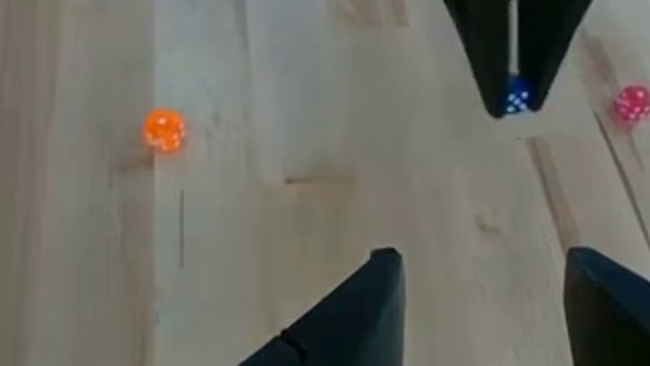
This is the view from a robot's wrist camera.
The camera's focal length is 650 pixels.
1. does the small orange die at pixel column 163, row 129 exceed 50 centimetres in distance from the camera
no
2. distance from camera to the pink die at pixel column 635, row 105 in cm? Round it. Leave out the unit.
32
3. depth from camera for pixel column 335, row 143
Use cm. Round it. Leave out the unit.
32
4. Estimate the real-world distance between the small orange die at pixel column 163, row 129 and the pink die at pixel column 635, row 105. Use cm. Round it. Leave out the unit.
23
5. how far pixel column 91, row 333 from pixel column 1, row 255
Use cm. Round it. Leave out the unit.
5
